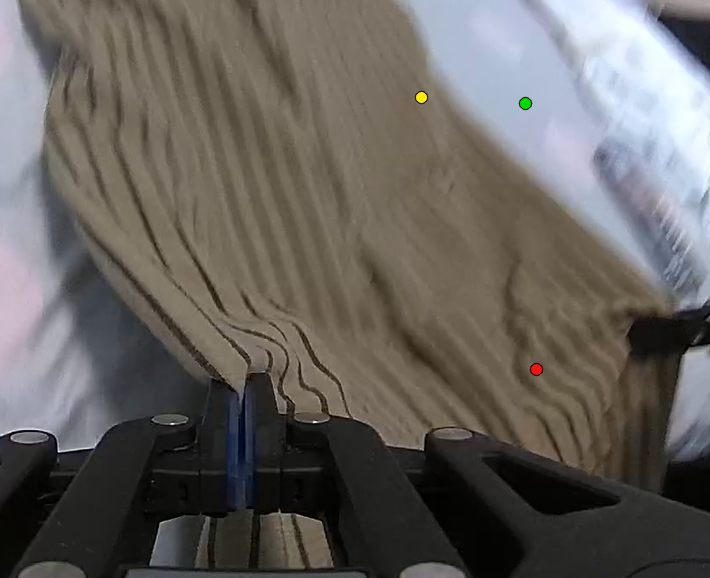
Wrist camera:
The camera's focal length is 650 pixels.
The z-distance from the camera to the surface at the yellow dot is 38.7 centimetres.
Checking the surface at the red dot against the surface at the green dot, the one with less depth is the surface at the red dot.
